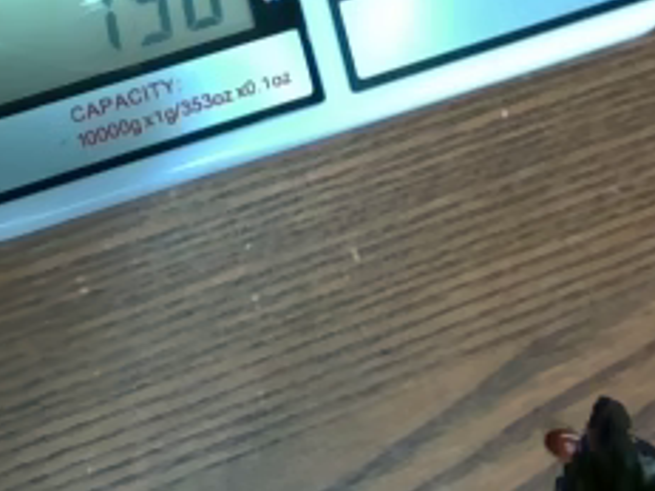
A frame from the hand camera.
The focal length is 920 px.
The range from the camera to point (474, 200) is 0.197 m.
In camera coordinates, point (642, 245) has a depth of 0.210 m.
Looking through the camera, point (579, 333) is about 0.207 m away.
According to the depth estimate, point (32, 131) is 0.151 m from the camera.
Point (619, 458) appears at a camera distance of 0.098 m.
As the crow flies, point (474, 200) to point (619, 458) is 0.103 m.
